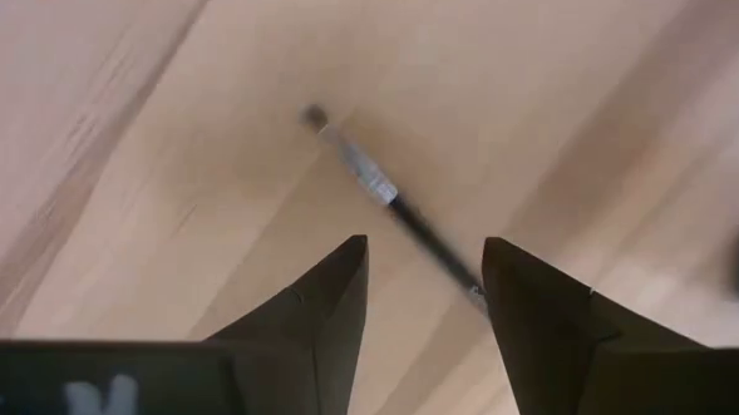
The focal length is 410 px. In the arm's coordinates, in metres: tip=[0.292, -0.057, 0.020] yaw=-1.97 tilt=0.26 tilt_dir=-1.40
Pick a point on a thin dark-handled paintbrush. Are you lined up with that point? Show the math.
Thin dark-handled paintbrush: at (388, 197)
Going straight down, the gripper lands at: (404, 245)
Gap right in the image ≈ -0.006 m
Gap up in the image ≈ 0.017 m
Image right, in the arm's axes = (cos(yaw), sin(yaw)) = (cos(-1.97), sin(-1.97)) = (-0.389, -0.921)
Image up, in the arm's axes = (-sin(yaw), cos(yaw)) = (0.921, -0.389)
Move = gap right × image right + gap up × image up = -0.006 × (-0.389, -0.921) + 0.017 × (0.921, -0.389) = (0.018, -0.001) m
Target = tip + move = (0.292, -0.057) + (0.018, -0.001) = (0.310, -0.058) m
Distance to move = √(0.018² + (-0.001)²) = 0.018 m
Lined up (within 0.02 m)? 0.018 < 0.02, so yes
